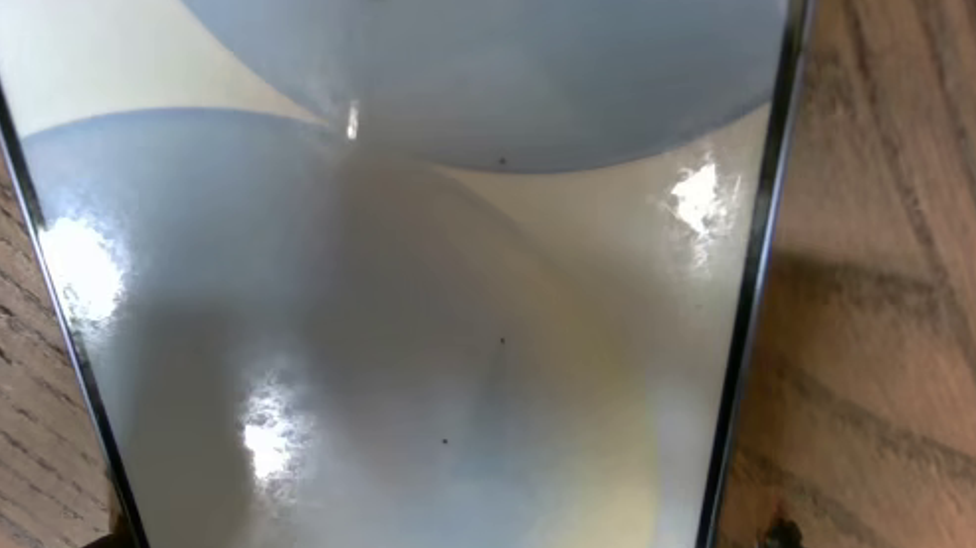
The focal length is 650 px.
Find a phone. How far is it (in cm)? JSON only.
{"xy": [400, 202], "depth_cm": 6.6}
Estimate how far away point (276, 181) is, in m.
0.07
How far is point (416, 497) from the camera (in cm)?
8.2
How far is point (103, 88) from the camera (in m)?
0.06
